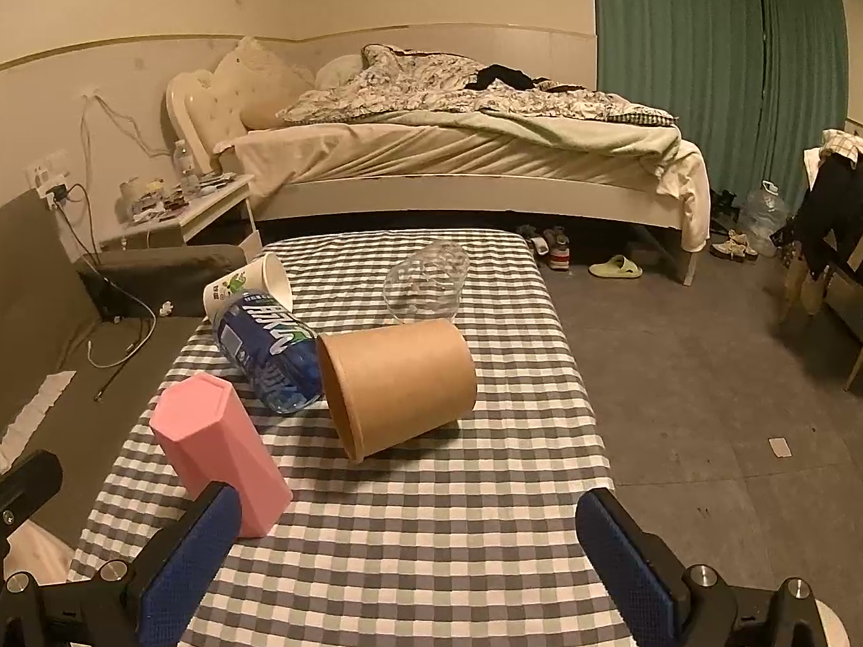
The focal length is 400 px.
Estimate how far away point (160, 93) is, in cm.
108.0
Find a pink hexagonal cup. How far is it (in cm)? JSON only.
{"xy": [202, 426], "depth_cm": 18.3}
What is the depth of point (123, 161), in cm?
101.6
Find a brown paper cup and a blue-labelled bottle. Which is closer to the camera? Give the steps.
Brown paper cup: at (397, 382), depth ~ 23.8 cm
Blue-labelled bottle: at (260, 337), depth ~ 28.4 cm
Comparison: 23.8 < 28.4
Answer: brown paper cup
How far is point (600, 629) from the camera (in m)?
0.171
